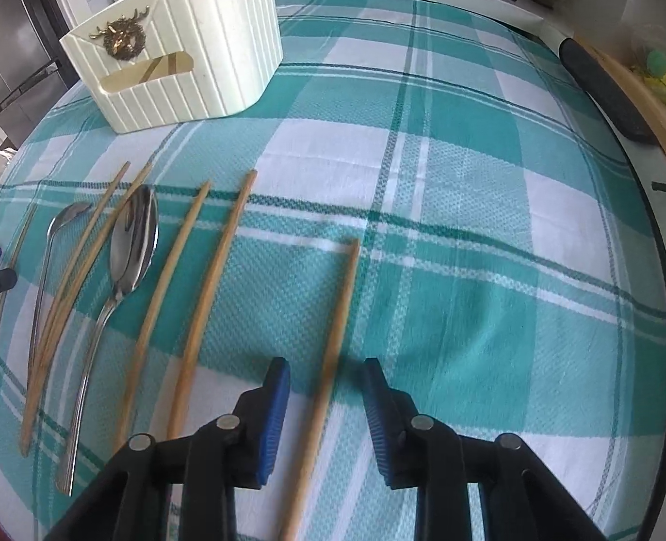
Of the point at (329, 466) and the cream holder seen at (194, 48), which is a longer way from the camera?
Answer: It's the cream holder seen at (194, 48).
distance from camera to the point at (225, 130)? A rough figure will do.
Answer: Roughly 20 centimetres from the viewpoint.
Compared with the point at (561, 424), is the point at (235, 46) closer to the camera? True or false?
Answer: false
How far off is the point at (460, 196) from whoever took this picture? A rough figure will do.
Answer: Depth: 16 centimetres.
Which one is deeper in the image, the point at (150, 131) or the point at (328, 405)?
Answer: The more distant is the point at (150, 131).
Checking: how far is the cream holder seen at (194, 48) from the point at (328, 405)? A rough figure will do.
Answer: Roughly 23 centimetres in a straight line.
